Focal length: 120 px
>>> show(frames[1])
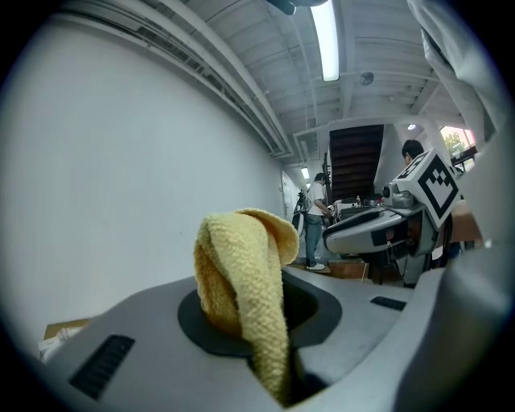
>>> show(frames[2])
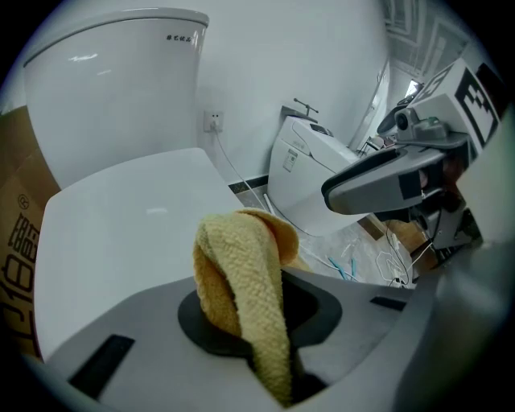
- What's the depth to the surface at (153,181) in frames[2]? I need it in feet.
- 0.5 feet
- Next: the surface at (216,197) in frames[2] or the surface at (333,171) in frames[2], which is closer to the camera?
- the surface at (216,197) in frames[2]
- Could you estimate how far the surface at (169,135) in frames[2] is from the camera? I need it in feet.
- 0.7 feet
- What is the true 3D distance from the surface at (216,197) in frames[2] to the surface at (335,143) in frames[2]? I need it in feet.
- 2.2 feet
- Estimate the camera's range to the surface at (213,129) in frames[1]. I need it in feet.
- 3.8 feet
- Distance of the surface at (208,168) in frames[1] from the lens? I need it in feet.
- 3.5 feet
